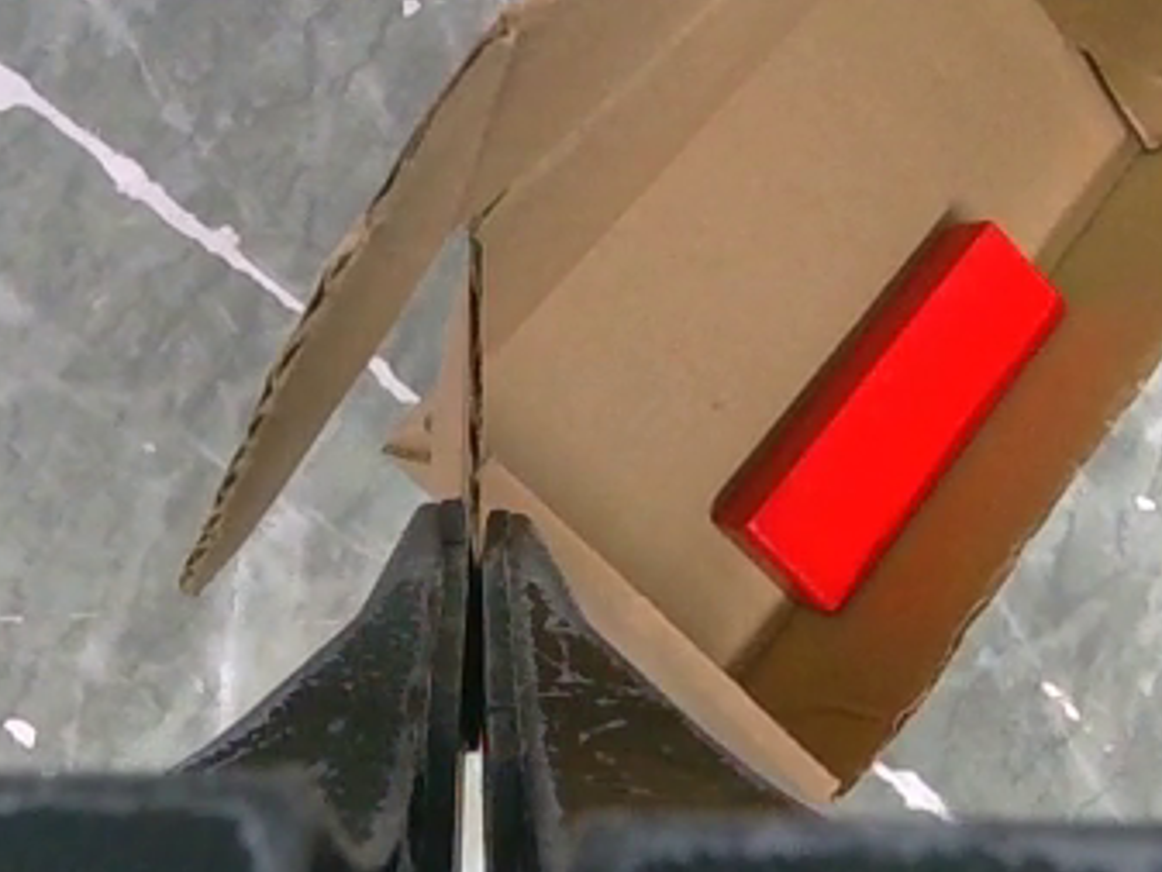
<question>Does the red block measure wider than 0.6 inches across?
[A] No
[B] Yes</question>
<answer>B</answer>
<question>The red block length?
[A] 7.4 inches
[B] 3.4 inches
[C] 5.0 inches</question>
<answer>B</answer>
